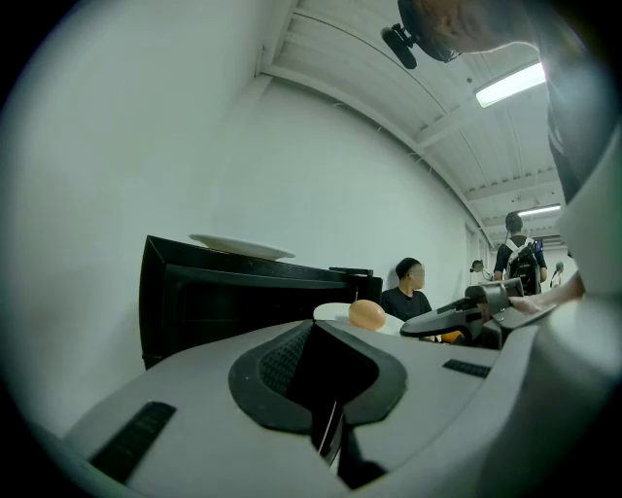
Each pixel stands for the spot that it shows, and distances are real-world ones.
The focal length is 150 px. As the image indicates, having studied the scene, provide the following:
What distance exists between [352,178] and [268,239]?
0.842 m

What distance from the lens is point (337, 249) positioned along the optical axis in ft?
3.418

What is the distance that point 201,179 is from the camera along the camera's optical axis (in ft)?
2.331

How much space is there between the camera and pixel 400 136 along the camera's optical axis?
4.216 ft

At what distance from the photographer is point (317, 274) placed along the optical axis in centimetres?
24.6

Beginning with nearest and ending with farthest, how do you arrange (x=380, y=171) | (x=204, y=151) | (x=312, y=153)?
(x=204, y=151), (x=312, y=153), (x=380, y=171)

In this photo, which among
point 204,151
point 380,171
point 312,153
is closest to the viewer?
point 204,151

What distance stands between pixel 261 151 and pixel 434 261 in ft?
7.035

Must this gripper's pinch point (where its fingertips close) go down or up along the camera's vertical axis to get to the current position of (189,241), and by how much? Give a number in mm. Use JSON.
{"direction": "up", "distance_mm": 89}

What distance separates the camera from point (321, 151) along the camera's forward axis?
3.455ft

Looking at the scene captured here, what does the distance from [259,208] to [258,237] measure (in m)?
0.184

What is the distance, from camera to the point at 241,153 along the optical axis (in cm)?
83.0

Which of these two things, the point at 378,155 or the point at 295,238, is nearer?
the point at 295,238

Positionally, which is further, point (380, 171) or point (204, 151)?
point (380, 171)

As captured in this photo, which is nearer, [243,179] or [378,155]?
[243,179]

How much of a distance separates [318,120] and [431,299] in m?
2.314

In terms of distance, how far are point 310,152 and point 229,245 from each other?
45.39 inches

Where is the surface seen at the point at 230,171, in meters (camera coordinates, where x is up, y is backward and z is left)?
(0.486, -0.802, 0.516)

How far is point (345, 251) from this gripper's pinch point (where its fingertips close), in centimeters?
98.2

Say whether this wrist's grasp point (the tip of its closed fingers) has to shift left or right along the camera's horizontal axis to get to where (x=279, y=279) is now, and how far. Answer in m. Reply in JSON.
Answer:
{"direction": "left", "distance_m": 0.051}

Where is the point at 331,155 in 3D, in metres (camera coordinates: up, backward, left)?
(0.766, -1.085, -0.164)

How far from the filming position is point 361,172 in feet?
3.855

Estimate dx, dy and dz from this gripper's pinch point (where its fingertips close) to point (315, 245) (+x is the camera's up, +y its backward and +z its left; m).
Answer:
(0.070, -0.878, -0.015)

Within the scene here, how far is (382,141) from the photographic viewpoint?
4.370 feet

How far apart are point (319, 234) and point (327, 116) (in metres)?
1.166

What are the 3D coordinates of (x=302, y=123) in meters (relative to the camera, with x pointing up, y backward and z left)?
(1.054, -1.014, 0.078)

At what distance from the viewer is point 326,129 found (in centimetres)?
108.7
